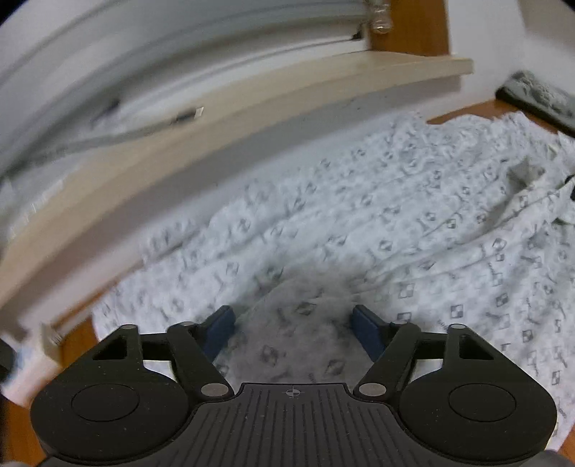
Which has more distance from the camera: point column 342, row 41 or point column 155, row 235? Tell me briefly.
Answer:
I think point column 342, row 41.
Report the depth value at point column 195, row 27. Tell me briefly.
Answer:
Close to 211 millimeters.
From the camera, how far is point column 326, row 304? Tell me briefly.
Answer:
About 171 millimeters from the camera.
